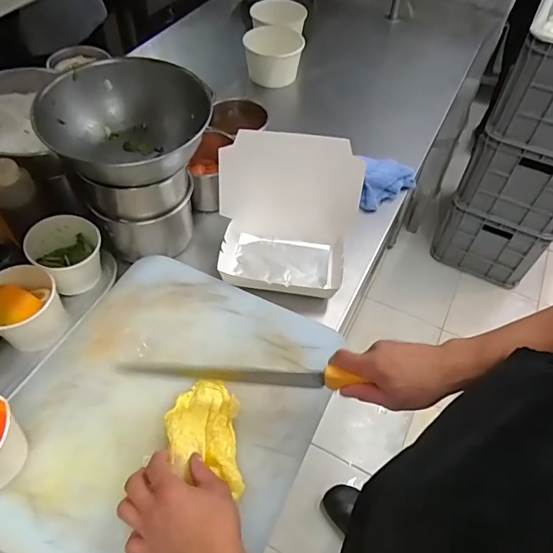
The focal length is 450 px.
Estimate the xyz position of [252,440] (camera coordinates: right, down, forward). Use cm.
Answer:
(-2.8, 19.1, 52.5)

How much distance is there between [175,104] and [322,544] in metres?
1.14

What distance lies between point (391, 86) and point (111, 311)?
0.99 metres

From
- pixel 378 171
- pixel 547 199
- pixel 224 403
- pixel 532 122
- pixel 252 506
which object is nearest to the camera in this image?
pixel 252 506

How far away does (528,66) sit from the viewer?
1.21 metres

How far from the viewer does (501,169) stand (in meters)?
1.40

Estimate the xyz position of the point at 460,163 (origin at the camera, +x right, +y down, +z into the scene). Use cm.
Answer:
(88.7, -54.2, 216.2)

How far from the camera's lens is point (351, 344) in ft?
5.45

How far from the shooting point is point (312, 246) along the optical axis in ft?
2.40

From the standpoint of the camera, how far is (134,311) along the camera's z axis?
0.62 m

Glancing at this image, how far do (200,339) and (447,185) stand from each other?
1.96m

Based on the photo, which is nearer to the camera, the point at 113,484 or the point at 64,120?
the point at 113,484

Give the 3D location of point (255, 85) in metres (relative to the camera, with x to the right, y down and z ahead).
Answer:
(-0.049, -0.446, 1.048)

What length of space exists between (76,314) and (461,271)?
153.6 centimetres

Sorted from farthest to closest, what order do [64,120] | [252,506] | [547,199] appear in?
[547,199], [64,120], [252,506]

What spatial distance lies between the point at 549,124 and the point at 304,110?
0.70m

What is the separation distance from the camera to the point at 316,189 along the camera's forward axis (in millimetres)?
693

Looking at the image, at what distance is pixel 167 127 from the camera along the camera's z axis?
651 millimetres

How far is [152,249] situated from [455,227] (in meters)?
1.27

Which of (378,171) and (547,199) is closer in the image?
(378,171)

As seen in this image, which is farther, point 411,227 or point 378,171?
point 411,227

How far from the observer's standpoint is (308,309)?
0.67 metres

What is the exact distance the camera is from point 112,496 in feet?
1.58
